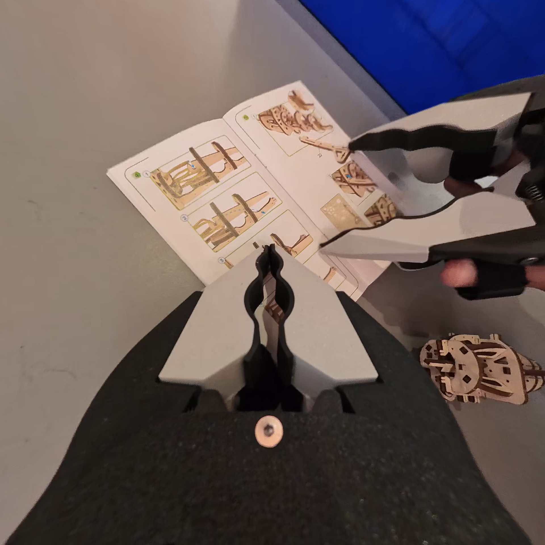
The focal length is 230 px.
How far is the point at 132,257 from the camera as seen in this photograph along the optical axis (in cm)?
13.0

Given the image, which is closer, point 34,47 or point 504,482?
point 34,47

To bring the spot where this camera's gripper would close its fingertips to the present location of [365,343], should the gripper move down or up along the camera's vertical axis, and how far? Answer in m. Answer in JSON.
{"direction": "down", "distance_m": 0.038}

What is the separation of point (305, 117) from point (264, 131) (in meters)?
0.043

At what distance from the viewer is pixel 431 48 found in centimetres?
18.9

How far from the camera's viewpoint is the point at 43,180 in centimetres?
12.5

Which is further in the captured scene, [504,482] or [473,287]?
[504,482]

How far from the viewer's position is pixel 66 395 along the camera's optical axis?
0.107 metres

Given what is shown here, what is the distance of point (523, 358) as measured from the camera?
0.157 meters

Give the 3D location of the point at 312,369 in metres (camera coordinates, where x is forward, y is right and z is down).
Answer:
(0.067, 0.012, 0.028)

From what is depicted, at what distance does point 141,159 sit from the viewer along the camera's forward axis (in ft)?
0.472

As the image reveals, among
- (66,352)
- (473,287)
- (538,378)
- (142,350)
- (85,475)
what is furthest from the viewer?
(538,378)

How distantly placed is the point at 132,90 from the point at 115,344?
16.3cm

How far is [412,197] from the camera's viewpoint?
0.209 m

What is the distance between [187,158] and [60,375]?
140mm

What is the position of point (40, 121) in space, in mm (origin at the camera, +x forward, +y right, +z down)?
(132, -134, -87)

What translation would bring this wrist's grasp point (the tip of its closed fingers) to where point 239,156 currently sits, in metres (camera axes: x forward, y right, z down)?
(0.013, -0.024, -0.070)

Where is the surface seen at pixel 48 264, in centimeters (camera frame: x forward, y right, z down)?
(11.7, -11.5, -0.4)

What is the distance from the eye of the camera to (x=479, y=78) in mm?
183

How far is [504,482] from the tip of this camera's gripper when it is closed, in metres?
0.238

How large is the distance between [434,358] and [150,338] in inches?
6.59

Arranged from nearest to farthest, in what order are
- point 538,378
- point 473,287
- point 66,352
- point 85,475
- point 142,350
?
point 85,475 < point 142,350 < point 66,352 < point 473,287 < point 538,378

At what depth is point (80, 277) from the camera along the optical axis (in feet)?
0.393

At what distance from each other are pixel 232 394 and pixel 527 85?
216 mm

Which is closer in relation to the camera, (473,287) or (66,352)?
(66,352)

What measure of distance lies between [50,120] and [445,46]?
0.287 m

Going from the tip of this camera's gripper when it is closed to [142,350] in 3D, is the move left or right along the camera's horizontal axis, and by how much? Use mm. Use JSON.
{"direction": "left", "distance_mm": 41}
